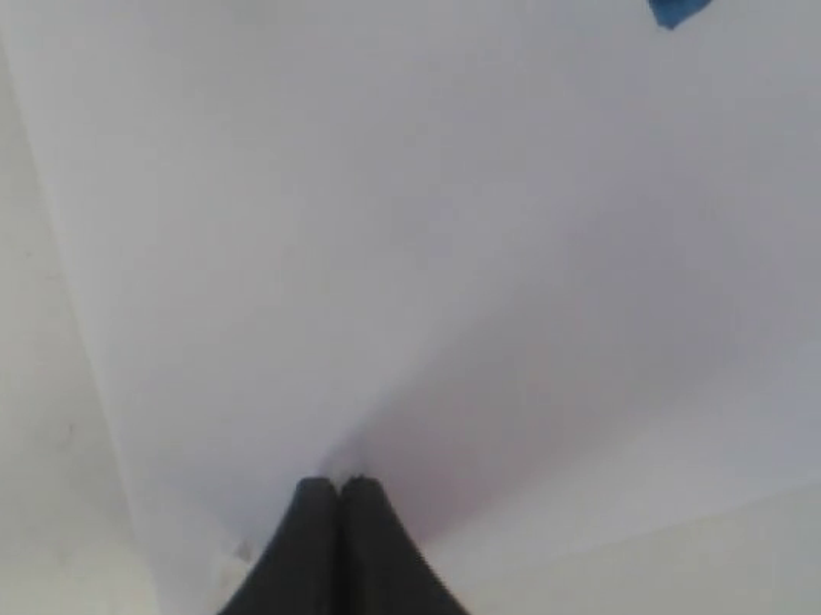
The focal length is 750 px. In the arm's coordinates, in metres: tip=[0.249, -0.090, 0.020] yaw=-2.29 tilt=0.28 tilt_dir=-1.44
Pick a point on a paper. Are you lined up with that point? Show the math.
Paper: at (488, 252)
Where the gripper would land: (329, 518)
Offset right in the picture ≈ 0.026 m
Offset up in the picture ≈ 0.044 m
Picture right, in the arm's axes = (cos(yaw), sin(yaw)) = (cos(-2.29), sin(-2.29)) = (-0.659, -0.752)
Picture up, in the arm's axes = (-sin(yaw), cos(yaw)) = (0.752, -0.659)
Move = offset right × picture right + offset up × picture up = 0.026 × (-0.659, -0.752) + 0.044 × (0.752, -0.659) = (0.016, -0.049) m
New position = tip + move = (0.249, -0.090) + (0.016, -0.049) = (0.265, -0.139) m
Length of the move = √(0.016² + (-0.049)²) = 0.052 m
Lined up (within 0.02 m)? 0.052 ≥ 0.02, so no
